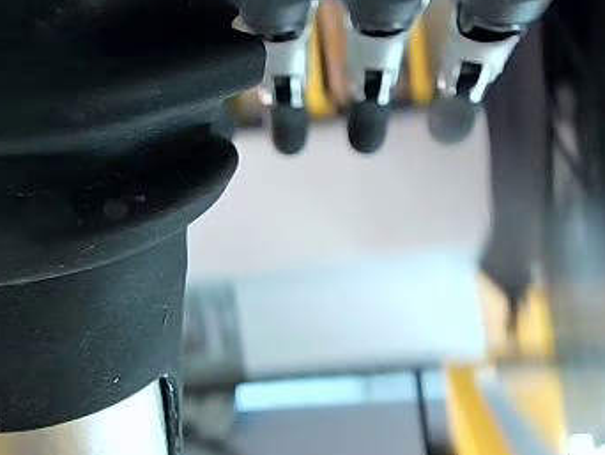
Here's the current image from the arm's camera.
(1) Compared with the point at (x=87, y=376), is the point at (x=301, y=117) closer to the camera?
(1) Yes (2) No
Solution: 2
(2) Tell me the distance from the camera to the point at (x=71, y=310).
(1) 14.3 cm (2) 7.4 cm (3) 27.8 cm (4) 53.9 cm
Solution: 2
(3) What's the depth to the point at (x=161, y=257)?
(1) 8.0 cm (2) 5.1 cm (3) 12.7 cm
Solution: 1
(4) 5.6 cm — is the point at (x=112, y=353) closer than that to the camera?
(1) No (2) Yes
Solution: 1
